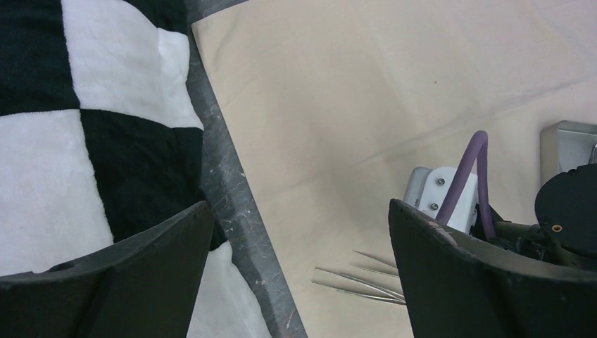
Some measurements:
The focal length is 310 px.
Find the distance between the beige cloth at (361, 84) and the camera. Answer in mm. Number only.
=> 434
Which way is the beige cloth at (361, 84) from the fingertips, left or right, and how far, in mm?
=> right: 87
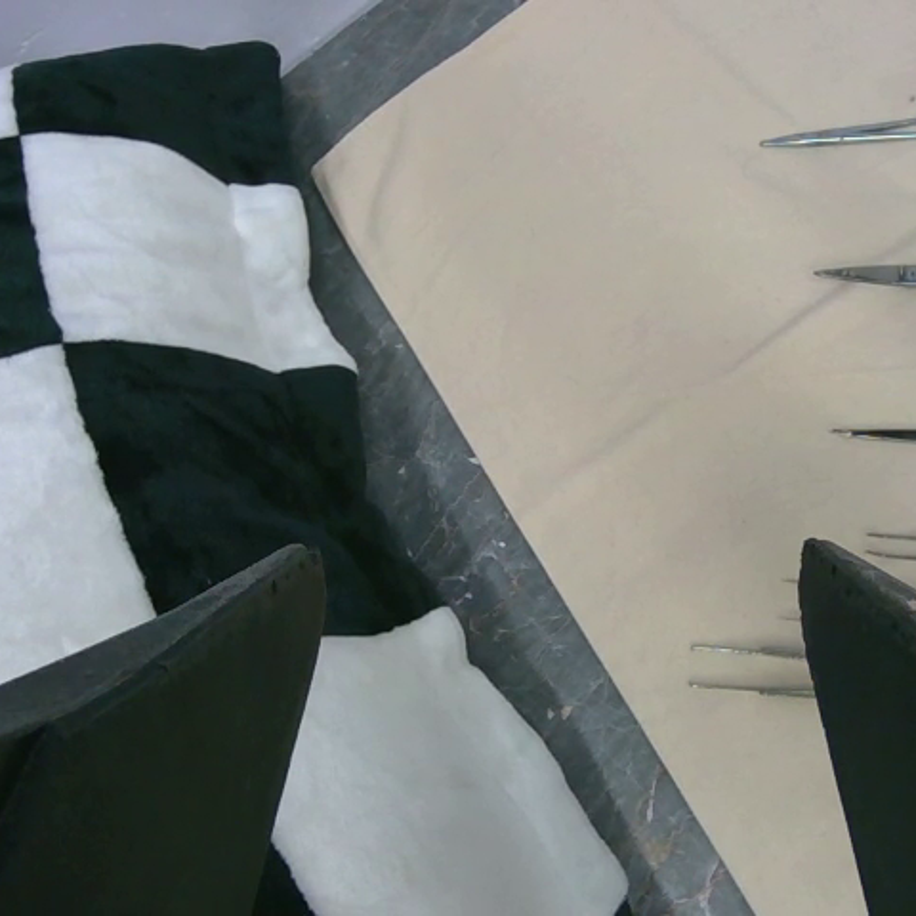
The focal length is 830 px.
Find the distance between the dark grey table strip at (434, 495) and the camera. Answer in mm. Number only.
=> 453
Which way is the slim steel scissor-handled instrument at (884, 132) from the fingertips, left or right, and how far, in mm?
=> right: 172
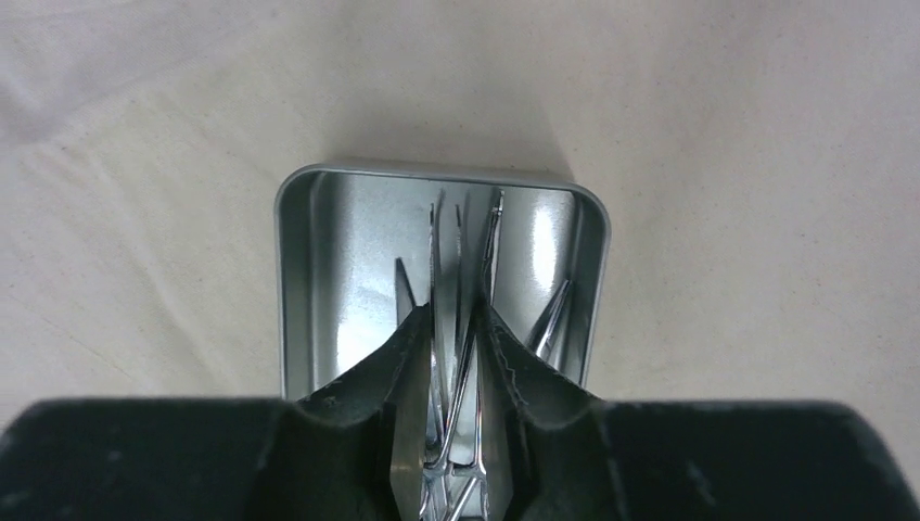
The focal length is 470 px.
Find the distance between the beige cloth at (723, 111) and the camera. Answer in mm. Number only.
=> 136
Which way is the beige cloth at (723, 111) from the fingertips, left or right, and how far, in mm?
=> right: 79
